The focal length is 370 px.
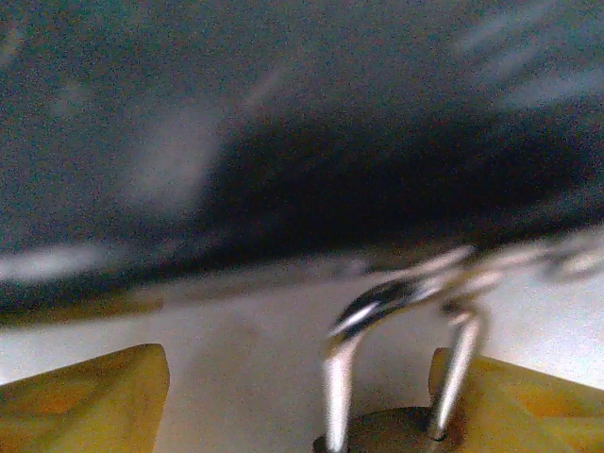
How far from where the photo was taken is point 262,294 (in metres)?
0.10

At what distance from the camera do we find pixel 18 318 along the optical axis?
4.09 inches

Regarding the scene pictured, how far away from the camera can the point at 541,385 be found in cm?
7.1

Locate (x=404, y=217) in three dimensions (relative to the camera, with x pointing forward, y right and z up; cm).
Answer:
(10.2, 3.0, 0.3)

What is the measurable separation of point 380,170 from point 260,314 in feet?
0.17

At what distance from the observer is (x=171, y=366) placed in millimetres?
101

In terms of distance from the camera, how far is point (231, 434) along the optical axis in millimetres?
98

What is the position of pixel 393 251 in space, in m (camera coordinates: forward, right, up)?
(0.101, 0.026, -0.006)

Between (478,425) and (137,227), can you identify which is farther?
(137,227)

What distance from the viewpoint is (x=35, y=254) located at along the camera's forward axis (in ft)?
0.35

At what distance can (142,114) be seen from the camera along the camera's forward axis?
4.50 inches

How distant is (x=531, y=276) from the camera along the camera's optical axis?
0.336ft

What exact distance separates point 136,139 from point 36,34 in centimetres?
5.2

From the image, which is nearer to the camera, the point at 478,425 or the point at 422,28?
the point at 478,425

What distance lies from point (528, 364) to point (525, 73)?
0.09m

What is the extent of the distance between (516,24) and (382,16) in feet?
0.14

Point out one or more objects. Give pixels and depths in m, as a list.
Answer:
- padlock (383, 436): 0.077 m
